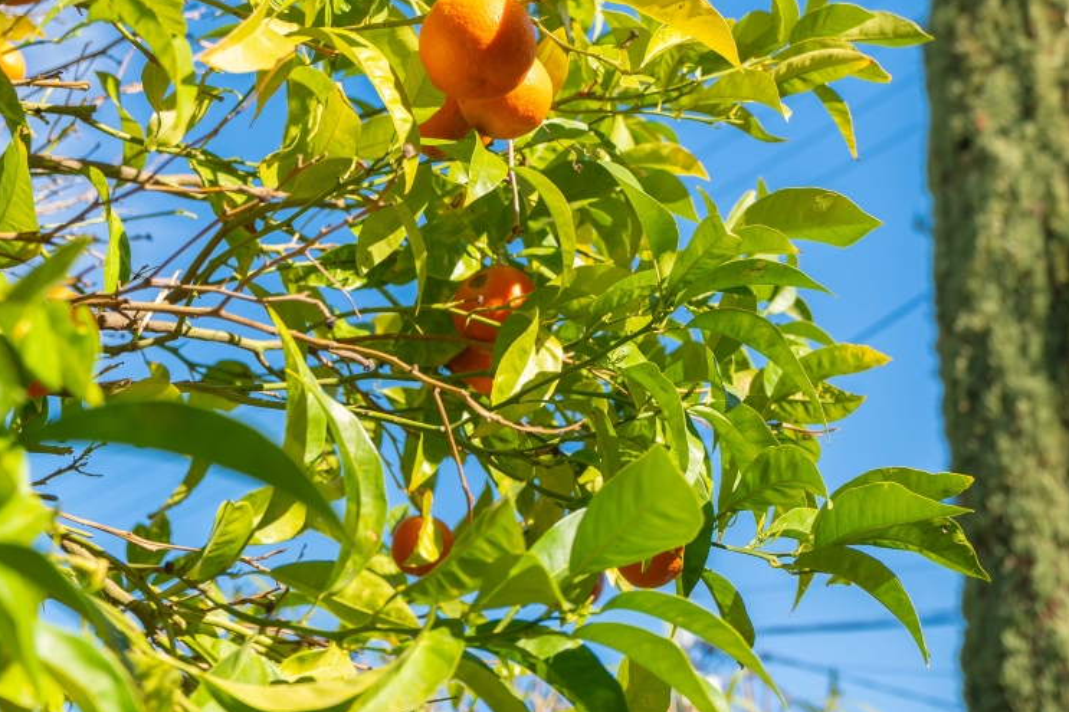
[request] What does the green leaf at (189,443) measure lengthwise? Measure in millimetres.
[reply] 130
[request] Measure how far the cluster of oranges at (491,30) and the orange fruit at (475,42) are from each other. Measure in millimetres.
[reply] 10
